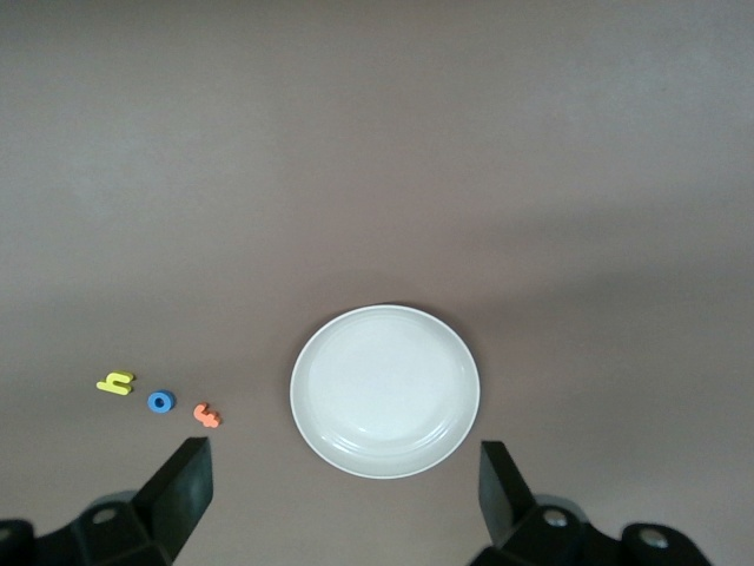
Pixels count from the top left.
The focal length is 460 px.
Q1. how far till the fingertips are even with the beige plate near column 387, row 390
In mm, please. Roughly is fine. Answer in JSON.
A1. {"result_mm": 326}

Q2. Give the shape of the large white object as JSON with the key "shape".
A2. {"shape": "round"}

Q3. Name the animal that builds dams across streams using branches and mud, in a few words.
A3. The beaver

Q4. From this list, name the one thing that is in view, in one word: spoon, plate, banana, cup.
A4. Plate

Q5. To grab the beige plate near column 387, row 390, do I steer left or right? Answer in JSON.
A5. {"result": "right"}

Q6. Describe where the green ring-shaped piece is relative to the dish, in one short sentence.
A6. The ring-shaped piece is actually blue, and it is to the left of the dish.

